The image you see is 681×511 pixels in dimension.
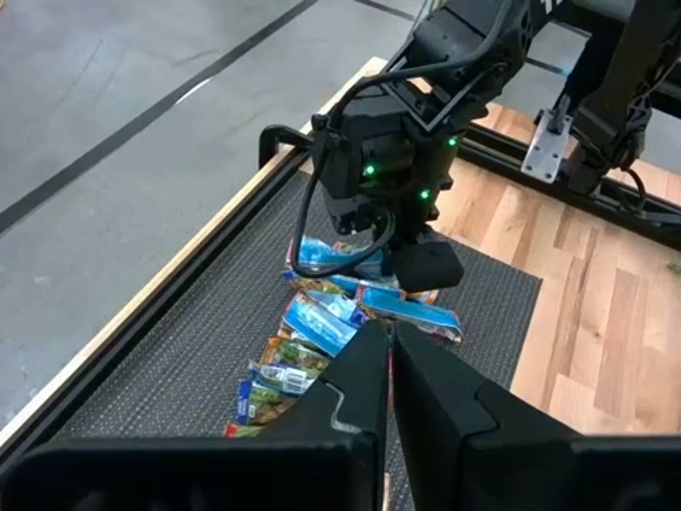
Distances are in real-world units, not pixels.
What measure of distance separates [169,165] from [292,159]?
130.1 cm

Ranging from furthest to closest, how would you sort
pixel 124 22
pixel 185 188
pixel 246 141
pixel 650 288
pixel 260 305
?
pixel 124 22 > pixel 246 141 > pixel 185 188 > pixel 650 288 > pixel 260 305

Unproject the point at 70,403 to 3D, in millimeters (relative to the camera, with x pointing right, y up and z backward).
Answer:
(-246, -135, -417)

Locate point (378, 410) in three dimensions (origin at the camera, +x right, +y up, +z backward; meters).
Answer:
(0.005, -0.022, -0.064)

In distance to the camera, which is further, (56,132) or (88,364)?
(56,132)

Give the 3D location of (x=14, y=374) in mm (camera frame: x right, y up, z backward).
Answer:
(-882, -321, -1241)

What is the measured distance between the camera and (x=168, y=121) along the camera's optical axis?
6.377 feet

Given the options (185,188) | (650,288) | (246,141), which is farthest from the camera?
(246,141)

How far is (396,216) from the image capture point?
435 millimetres

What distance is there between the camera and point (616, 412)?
1.571 feet

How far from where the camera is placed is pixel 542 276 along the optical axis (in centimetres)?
58.1

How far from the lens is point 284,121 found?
2.011 metres

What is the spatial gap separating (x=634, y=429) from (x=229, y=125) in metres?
1.835

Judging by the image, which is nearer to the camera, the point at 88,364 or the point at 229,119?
the point at 88,364

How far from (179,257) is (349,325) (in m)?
0.213

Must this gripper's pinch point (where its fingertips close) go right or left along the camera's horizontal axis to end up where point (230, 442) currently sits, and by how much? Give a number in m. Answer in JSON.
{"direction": "left", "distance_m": 0.020}

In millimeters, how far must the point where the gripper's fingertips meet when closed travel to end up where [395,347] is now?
18

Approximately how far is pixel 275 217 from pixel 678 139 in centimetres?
239.2

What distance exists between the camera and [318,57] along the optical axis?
235.4 centimetres

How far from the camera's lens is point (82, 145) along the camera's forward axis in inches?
71.43

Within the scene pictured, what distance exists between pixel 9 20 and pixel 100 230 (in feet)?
5.016

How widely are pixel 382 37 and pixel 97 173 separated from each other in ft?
5.468

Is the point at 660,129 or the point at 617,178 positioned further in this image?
the point at 660,129

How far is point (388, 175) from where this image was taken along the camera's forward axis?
0.378 m

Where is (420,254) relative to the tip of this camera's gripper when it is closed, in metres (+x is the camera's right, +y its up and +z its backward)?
(0.062, 0.021, -0.315)

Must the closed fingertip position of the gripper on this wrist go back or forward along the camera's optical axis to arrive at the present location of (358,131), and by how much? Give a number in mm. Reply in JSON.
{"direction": "forward", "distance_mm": 233}

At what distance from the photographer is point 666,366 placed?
0.519 metres
